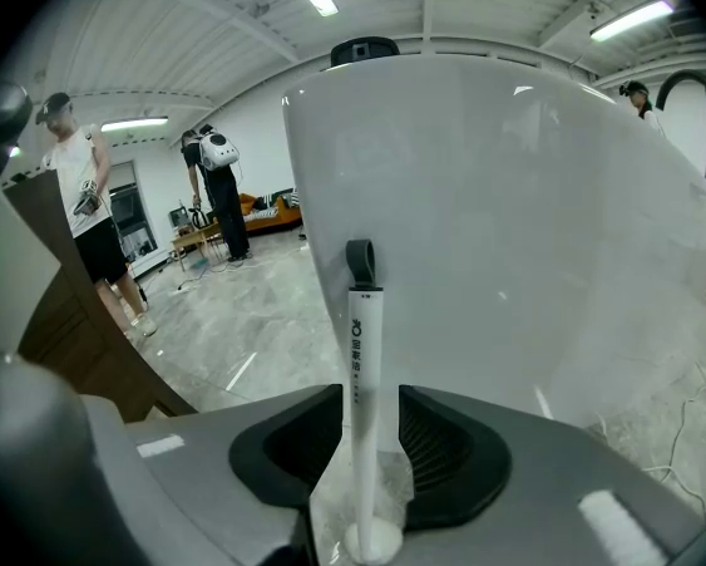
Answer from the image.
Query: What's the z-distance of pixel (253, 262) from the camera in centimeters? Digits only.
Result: 170.3
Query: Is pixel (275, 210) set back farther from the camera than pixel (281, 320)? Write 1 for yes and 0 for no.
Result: 1
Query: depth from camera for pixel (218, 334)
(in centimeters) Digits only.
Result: 81.5
